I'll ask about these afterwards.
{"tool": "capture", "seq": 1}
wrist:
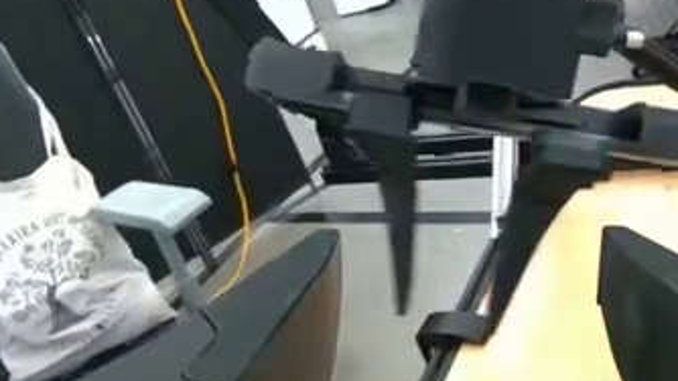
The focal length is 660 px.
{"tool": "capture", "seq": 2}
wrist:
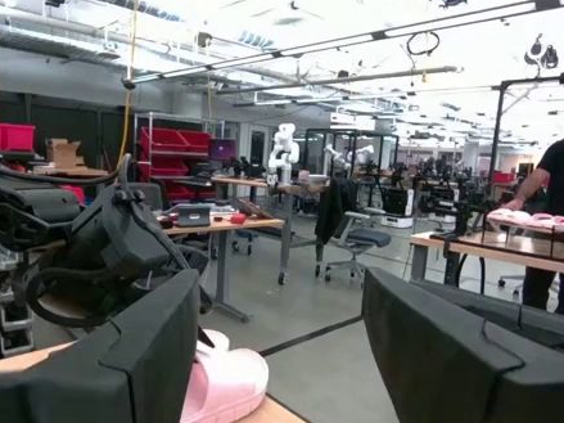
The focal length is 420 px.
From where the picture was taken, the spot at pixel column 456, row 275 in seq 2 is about 9.8 feet away.
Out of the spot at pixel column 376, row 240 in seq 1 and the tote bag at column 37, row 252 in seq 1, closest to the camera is the tote bag at column 37, row 252 in seq 1.
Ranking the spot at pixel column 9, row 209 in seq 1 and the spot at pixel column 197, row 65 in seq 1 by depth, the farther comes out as the spot at pixel column 197, row 65 in seq 1.
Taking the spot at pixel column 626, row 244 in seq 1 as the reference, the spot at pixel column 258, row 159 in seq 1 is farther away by 8.2 feet.
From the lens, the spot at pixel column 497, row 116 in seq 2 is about 10.3 feet away.
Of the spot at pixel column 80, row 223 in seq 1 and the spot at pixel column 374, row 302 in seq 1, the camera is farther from the spot at pixel column 374, row 302 in seq 1.
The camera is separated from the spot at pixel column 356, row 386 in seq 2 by 8.1 feet.
